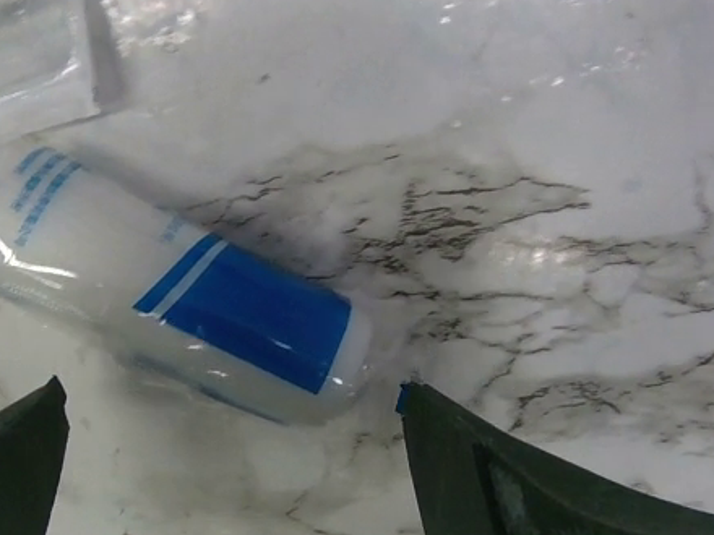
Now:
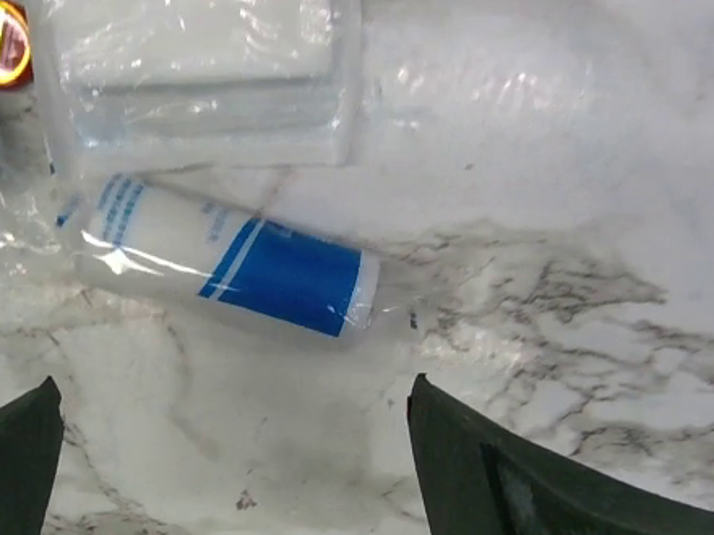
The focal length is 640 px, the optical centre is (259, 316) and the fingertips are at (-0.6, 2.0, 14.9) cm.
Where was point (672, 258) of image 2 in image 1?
[585, 141]
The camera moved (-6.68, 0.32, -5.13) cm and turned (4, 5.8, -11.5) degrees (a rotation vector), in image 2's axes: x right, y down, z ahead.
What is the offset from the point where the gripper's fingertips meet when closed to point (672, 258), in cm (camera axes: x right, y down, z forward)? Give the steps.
Match in image 1: (585, 141)
Lens distortion: small
With the camera's turn undone = (585, 141) rotated by (-4, -5.8, 11.5) degrees = (526, 253)
Disparity in x = 526 - 672 = -146 px
Pixels from centre = 526 - 259 = 267 px
Depth = (focal length × move right - pixels from centre × move ahead) / disparity = (640 × (-6.68) - 267 × (-5.13)) / (-146) = (-4275.2 - (-1369.71)) / (-146) = -2905.49 / (-146) = 19.9 cm
Right of the camera ≈ 13.0 cm
Down from the camera ≈ -1.8 cm
Offset = (right, down, depth) - fingertips = (13.0, -1.8, 19.9) - (-0.6, 2.0, 14.9) = (13.6, -3.8, 5.0) cm
Between the fingers? no
